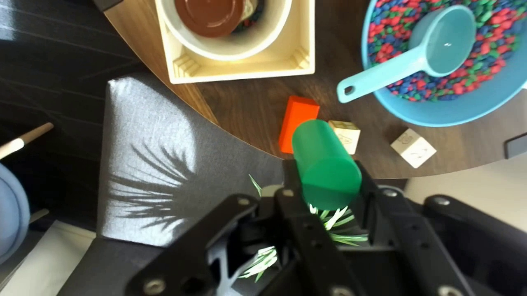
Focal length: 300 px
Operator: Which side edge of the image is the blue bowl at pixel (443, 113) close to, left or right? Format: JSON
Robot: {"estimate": "right"}
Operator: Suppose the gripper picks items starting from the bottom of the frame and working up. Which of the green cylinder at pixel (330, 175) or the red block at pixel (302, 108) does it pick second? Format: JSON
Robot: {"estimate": "the red block"}
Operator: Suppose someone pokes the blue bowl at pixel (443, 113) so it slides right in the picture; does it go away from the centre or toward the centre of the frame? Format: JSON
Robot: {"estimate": "away from the centre"}
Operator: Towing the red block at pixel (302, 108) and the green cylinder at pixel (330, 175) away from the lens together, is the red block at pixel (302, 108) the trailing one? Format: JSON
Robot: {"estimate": "no"}
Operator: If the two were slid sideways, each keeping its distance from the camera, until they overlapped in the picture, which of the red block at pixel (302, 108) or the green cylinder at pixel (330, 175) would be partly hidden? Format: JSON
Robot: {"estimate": "the red block"}
